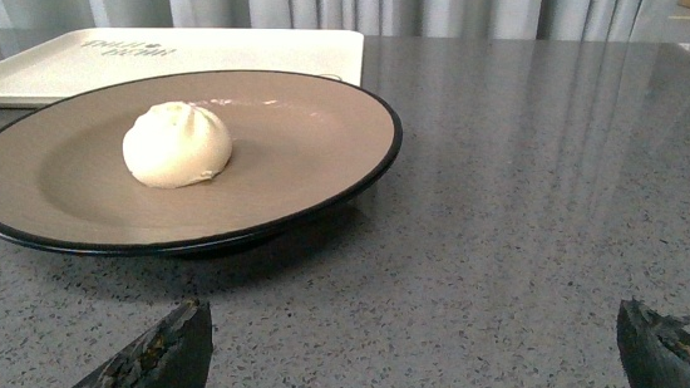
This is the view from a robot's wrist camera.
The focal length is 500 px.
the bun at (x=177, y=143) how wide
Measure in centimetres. Close to 5.6cm.
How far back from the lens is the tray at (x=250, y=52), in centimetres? Close to 58.3cm.
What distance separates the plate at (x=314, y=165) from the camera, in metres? I'd estimate 0.293m.
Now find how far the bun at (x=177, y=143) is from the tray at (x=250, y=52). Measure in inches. About 14.0in apart.
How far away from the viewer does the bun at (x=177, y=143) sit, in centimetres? The bun at (x=177, y=143) sits about 26.1cm away.
